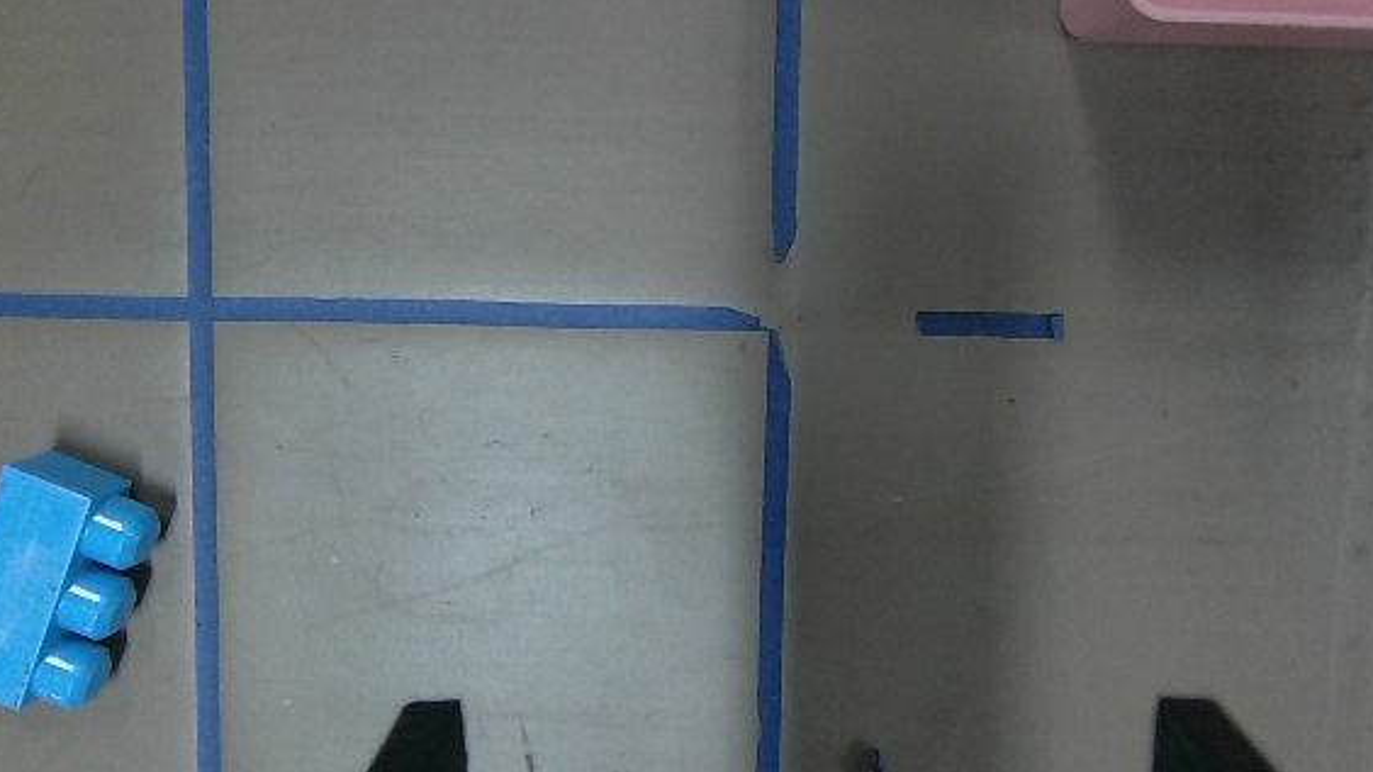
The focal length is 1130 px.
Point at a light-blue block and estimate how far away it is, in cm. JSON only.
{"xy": [45, 593], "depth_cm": 44.9}
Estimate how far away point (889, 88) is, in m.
0.46
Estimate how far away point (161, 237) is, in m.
0.47
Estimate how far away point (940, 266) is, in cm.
46.4
